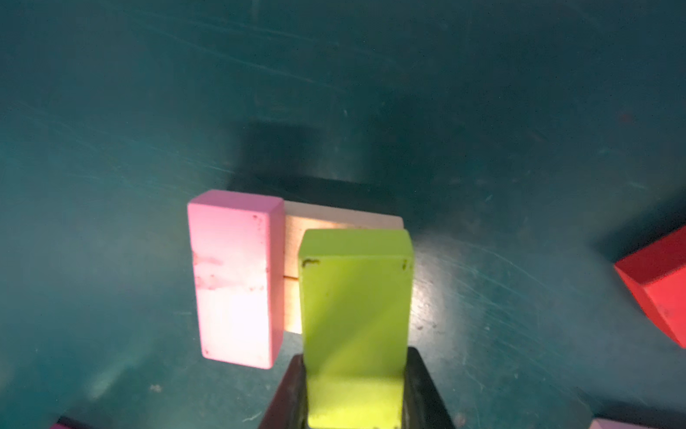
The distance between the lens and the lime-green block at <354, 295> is 8 centimetres.
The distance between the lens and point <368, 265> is 7 centimetres.
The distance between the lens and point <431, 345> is 13 centimetres.
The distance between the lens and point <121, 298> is 15 centimetres.
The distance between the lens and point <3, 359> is 18 centimetres.
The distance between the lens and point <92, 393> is 18 centimetres.
